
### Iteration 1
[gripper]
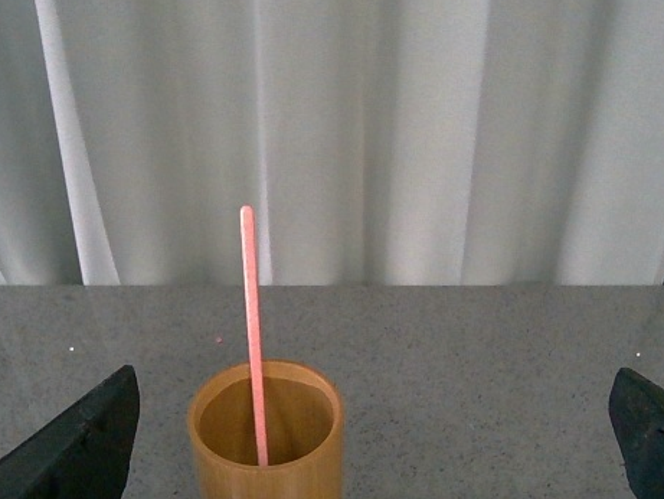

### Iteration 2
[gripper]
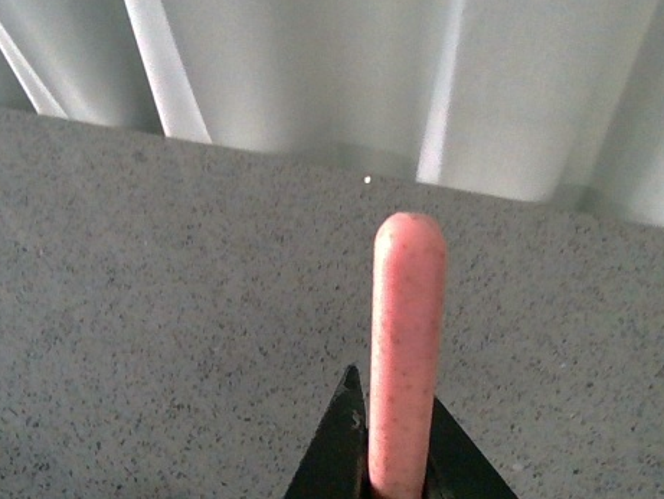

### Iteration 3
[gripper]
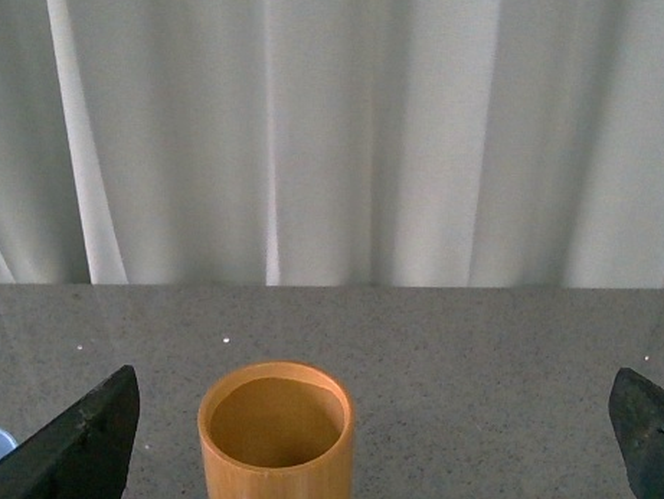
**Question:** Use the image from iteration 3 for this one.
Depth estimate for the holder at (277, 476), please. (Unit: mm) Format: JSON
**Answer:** {"estimate_mm": 266}

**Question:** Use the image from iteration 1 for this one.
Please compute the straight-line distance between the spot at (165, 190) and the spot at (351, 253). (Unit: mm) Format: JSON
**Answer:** {"estimate_mm": 213}

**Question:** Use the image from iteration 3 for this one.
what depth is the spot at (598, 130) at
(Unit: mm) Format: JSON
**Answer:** {"estimate_mm": 570}

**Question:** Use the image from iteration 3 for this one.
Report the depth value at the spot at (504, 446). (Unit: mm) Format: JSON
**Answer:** {"estimate_mm": 446}

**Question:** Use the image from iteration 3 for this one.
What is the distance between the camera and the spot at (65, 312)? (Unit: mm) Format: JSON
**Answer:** {"estimate_mm": 600}

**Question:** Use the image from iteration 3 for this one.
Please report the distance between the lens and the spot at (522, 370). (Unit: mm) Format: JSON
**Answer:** {"estimate_mm": 524}

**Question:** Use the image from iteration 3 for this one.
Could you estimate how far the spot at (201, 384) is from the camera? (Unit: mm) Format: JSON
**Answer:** {"estimate_mm": 504}

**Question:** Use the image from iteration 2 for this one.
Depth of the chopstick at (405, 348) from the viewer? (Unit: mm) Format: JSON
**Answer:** {"estimate_mm": 67}

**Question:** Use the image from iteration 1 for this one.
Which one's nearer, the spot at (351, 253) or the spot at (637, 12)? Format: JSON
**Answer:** {"estimate": "spot at (637, 12)"}

